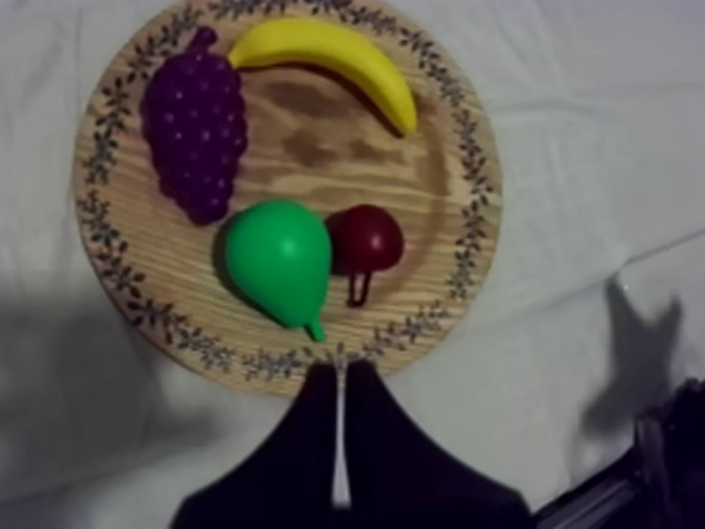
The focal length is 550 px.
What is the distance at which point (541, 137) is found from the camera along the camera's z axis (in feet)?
1.561

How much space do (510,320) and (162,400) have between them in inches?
11.06

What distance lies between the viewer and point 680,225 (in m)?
0.529

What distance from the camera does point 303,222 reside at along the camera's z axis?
1.102ft

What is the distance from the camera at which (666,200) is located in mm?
525

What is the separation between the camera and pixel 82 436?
0.330m

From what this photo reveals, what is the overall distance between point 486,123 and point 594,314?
0.203 metres

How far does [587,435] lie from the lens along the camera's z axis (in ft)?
1.497

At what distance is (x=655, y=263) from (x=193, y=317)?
1.483 feet

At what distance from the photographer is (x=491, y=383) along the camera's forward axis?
0.429 metres

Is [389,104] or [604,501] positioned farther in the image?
[604,501]

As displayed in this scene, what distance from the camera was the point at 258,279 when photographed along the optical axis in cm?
33.3

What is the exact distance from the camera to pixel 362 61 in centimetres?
38.6

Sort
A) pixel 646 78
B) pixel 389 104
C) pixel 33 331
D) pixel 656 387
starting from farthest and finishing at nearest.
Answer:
pixel 646 78, pixel 656 387, pixel 389 104, pixel 33 331

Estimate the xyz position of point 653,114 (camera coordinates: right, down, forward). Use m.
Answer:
(0.346, -0.171, 0.537)

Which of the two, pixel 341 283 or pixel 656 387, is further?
pixel 656 387

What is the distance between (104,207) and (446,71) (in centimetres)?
29.4

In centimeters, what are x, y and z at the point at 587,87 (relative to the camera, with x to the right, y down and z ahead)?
(24.5, -18.2, 50.6)

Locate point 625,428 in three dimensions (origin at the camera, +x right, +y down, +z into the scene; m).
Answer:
(0.272, 0.161, 0.473)

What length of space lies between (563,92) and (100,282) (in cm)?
45.0

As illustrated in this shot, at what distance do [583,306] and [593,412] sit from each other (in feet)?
0.333

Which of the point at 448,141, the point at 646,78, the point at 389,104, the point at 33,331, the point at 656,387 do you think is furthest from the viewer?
the point at 646,78

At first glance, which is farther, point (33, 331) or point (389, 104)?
point (389, 104)
